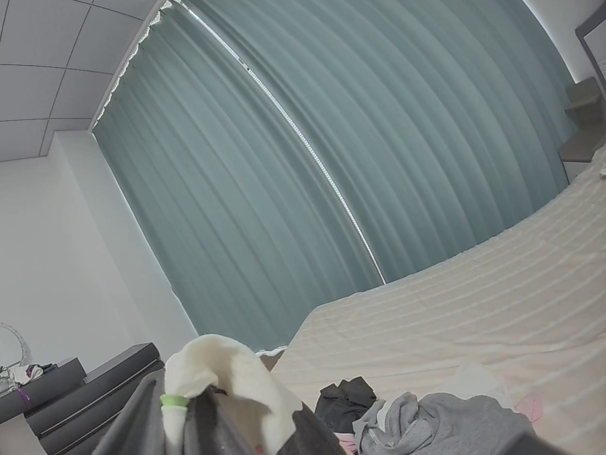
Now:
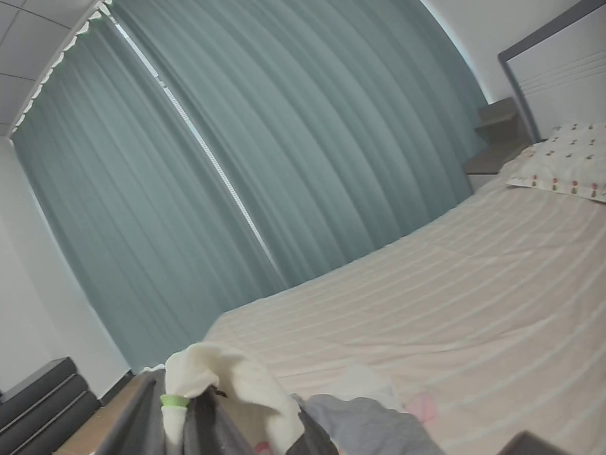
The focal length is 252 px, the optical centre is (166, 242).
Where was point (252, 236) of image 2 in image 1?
[349, 225]
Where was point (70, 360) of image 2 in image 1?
[152, 346]
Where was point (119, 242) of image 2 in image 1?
[207, 231]
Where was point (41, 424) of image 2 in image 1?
[121, 407]
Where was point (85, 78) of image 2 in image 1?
[164, 68]
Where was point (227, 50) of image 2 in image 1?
[311, 28]
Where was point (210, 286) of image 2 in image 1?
[302, 278]
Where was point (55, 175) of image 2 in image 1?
[140, 166]
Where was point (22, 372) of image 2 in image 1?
[104, 355]
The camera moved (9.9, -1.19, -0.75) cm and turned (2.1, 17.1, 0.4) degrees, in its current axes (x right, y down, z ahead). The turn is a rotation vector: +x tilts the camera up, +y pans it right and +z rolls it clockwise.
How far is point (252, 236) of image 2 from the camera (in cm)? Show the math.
Same point in image 1: (349, 225)
Lens distortion: too large to triangulate
Estimated depth ≈ 148.5 cm
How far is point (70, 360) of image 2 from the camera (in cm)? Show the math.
Same point in image 1: (152, 346)
Lens distortion: too large to triangulate
Estimated depth ≈ 198.1 cm
